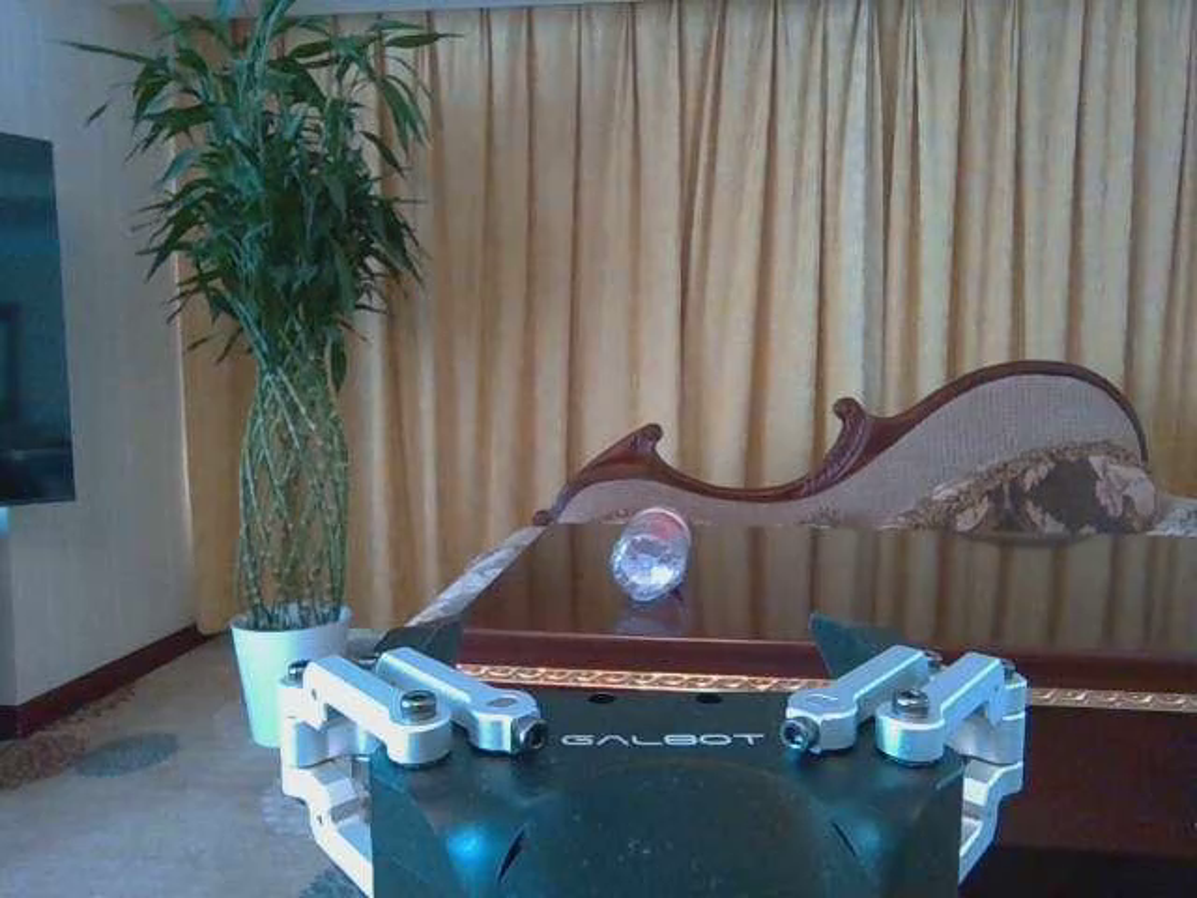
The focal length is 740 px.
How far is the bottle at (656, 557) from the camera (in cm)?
62.8
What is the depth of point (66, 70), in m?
2.27
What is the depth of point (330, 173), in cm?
191.8
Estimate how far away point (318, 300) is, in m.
2.02
